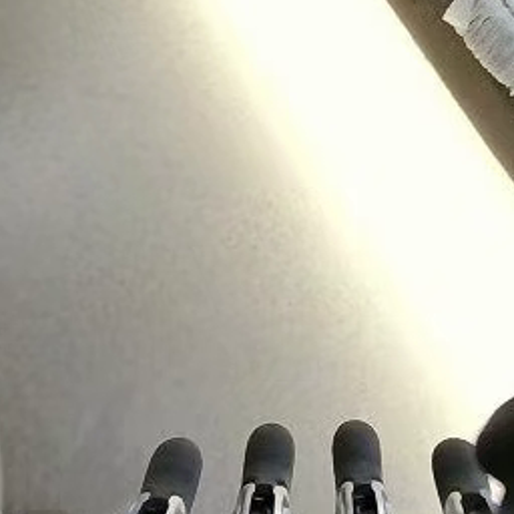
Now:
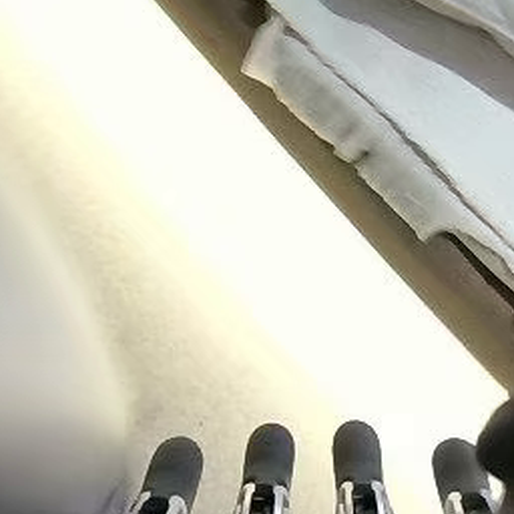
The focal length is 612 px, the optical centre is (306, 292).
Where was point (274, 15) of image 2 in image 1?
out of view
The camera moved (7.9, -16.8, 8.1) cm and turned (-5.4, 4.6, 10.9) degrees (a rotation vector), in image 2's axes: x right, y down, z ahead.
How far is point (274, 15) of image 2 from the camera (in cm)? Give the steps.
In image 1: out of view, so can't triangulate
Depth by eye ≈ 49.9 cm
